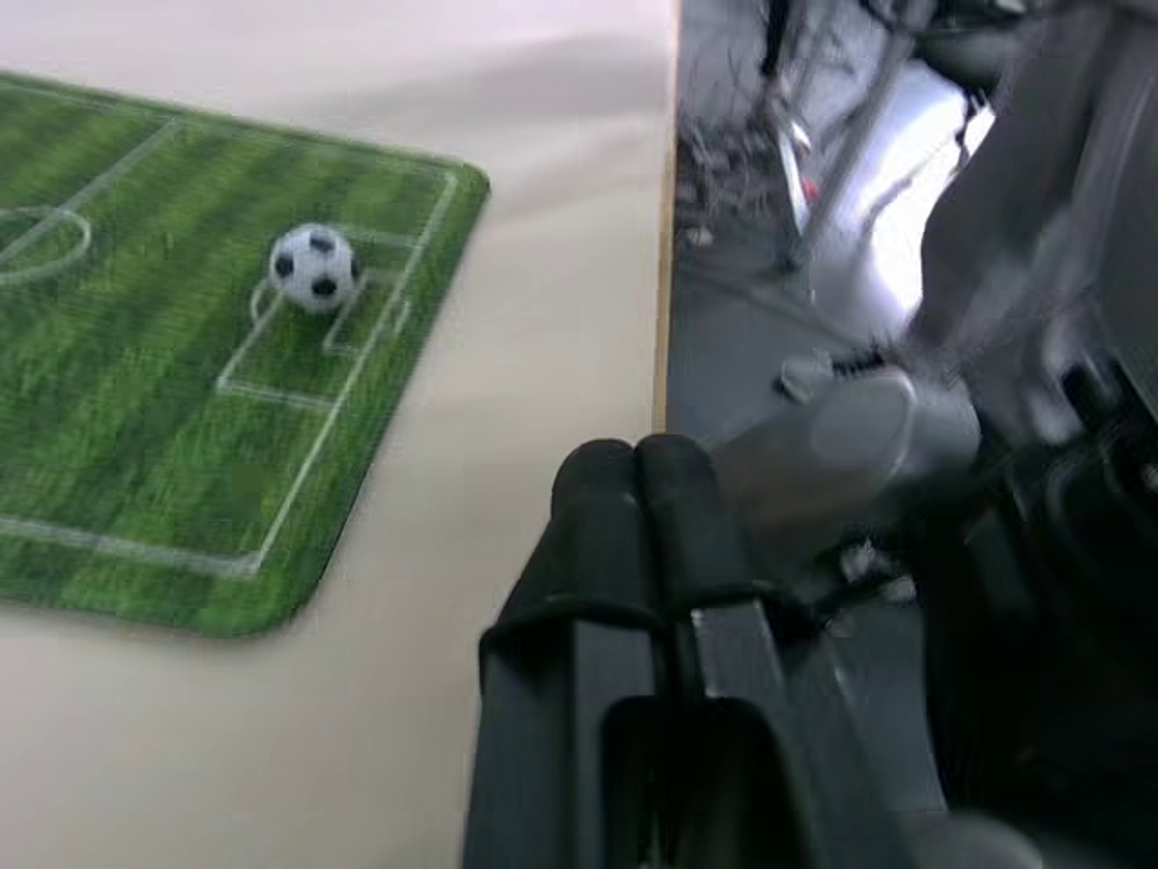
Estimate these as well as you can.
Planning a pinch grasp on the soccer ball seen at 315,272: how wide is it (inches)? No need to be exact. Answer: About 1 in, judging by the image.
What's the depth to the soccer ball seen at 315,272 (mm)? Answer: Looks like 192 mm.
